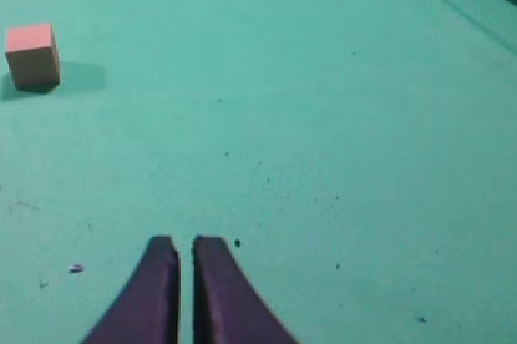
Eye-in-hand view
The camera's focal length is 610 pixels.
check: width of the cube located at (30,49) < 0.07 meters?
Yes.
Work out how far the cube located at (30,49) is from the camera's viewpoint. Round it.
0.39 meters.
